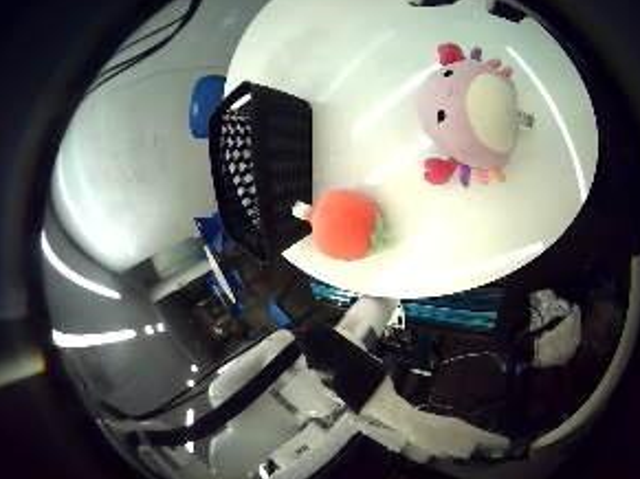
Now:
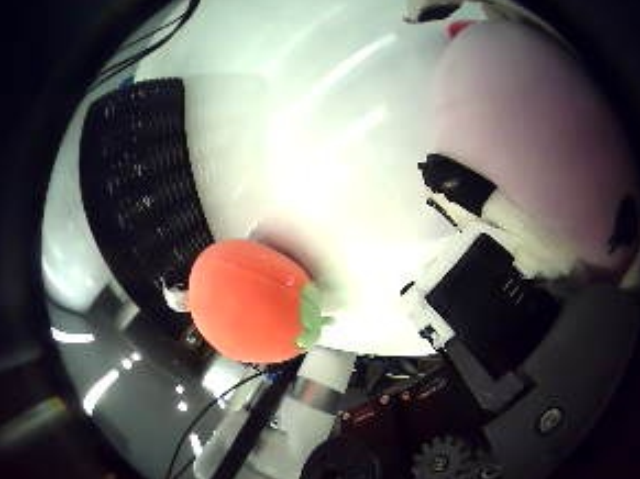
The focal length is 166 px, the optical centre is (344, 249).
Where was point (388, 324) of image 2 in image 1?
[419, 254]
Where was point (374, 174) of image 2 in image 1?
[413, 162]
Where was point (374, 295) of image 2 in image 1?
[412, 228]
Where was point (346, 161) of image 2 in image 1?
[402, 157]
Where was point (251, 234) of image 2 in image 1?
[347, 194]
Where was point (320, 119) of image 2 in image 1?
[393, 141]
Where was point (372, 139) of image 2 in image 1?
[413, 149]
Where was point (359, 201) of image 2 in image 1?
[407, 173]
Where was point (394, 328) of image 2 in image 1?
[424, 258]
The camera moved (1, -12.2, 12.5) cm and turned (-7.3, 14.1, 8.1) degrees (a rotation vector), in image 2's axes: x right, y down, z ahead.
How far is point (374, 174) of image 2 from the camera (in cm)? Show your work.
In image 1: (413, 162)
Lens distortion: too large to triangulate
Depth by eye ~ 8.8 cm
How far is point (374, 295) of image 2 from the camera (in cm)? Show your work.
In image 1: (412, 228)
Lens distortion: small
Corrected for the turn = (412, 228) rotated by (7.3, -14.1, -8.1) degrees = (364, 202)
Disparity in y = 202 - 295 = -93 px
Pixels from centre = 202 - 249 = -47 px
Depth = (focal length * move down - pixels from centre * move ahead) / disparity = (166 * (-12.2) - (-47) * 12.5) / (-93) = (-2025.2 - (-587.5)) / (-93) = -1437.7 / (-93) = 15.5 cm
